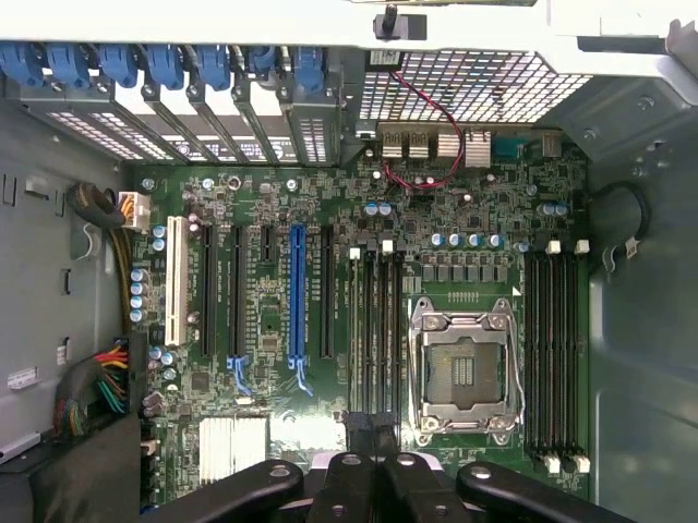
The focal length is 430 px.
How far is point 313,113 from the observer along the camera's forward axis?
0.668 ft

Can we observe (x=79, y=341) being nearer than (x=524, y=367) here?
Yes

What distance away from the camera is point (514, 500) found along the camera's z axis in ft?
0.277

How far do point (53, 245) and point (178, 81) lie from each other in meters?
0.117

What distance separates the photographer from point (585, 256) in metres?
0.300

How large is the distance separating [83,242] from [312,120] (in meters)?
0.154

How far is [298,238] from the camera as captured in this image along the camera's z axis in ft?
0.974

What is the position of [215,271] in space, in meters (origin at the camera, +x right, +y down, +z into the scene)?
(-0.092, 0.004, 0.296)

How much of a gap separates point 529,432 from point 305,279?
19.0 cm

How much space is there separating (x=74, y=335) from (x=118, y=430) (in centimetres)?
6.1

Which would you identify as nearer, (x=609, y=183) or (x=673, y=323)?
(x=673, y=323)

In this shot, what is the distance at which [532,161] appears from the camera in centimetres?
30.4

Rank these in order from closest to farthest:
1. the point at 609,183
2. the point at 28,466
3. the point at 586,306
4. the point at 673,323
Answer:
1. the point at 28,466
2. the point at 673,323
3. the point at 609,183
4. the point at 586,306

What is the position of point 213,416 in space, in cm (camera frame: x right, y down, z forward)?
(-9.3, 10.4, 29.5)

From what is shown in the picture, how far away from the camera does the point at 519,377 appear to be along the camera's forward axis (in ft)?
0.991

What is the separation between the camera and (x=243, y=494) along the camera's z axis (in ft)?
0.272

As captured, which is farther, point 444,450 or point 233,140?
point 444,450

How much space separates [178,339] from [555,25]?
0.879 ft

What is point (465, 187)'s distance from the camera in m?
0.305

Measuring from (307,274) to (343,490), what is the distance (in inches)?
8.68

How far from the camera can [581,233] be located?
0.307 metres

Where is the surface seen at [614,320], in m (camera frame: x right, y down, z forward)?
(0.177, 0.036, 0.283)

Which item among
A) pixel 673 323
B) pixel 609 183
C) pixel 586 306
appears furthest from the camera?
pixel 586 306
